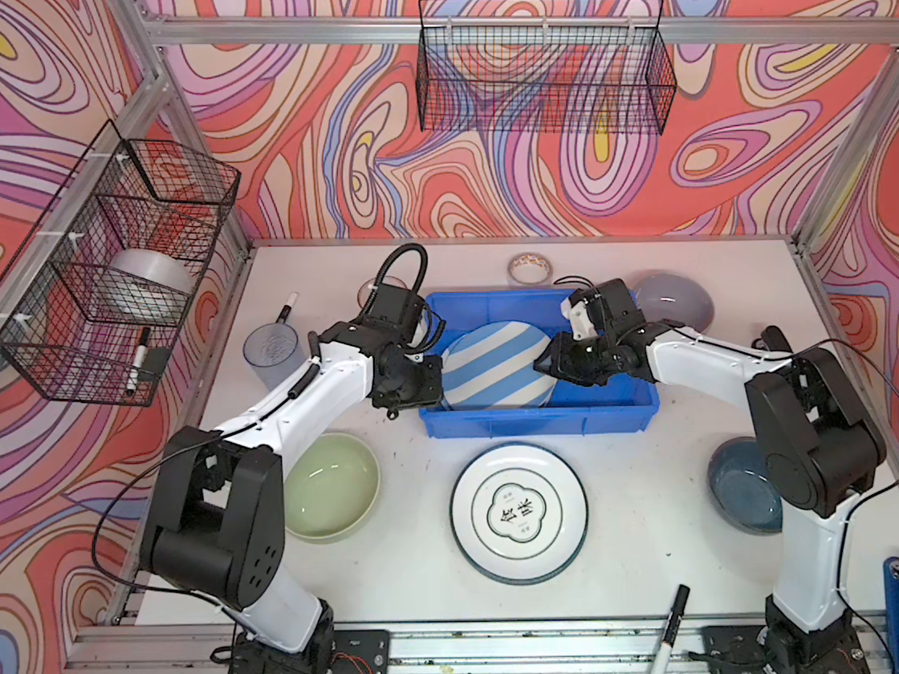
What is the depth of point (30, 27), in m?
0.713
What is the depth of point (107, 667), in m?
0.752
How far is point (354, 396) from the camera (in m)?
0.616
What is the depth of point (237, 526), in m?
0.446
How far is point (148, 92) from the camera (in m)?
0.935
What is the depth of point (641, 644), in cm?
77.8
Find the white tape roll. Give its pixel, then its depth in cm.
(136, 282), 70.6 cm
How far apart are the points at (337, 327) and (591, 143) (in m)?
0.670
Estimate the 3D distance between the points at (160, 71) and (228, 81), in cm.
10.1
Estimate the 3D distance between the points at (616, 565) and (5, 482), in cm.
76.0
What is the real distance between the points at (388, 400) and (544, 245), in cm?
57.2
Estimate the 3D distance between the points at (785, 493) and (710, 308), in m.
0.544
